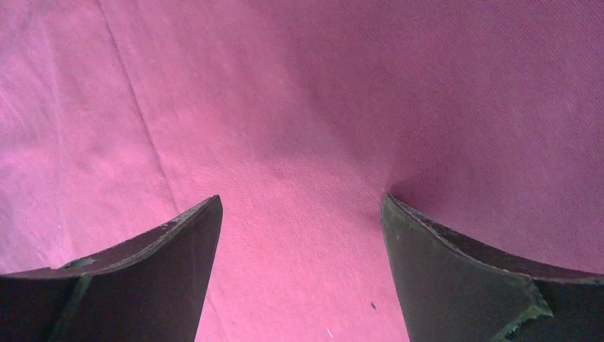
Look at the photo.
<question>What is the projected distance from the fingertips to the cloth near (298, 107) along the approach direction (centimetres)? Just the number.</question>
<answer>4</answer>
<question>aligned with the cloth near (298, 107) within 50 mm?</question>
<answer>yes</answer>
